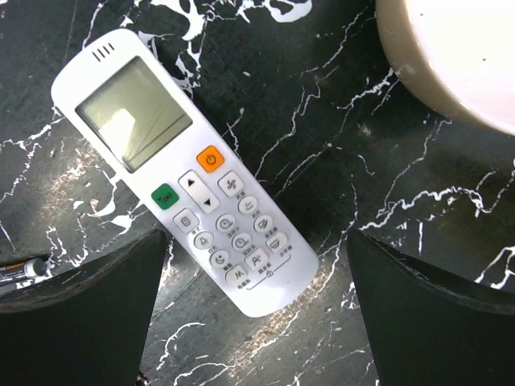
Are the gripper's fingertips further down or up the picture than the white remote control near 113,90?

The gripper's fingertips are further down in the picture.

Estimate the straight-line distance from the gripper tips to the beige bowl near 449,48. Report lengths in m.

The beige bowl near 449,48 is 0.130 m away.

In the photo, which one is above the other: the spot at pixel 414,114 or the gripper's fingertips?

In the photo, the spot at pixel 414,114 is above the gripper's fingertips.

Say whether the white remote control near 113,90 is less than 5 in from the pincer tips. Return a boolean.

true

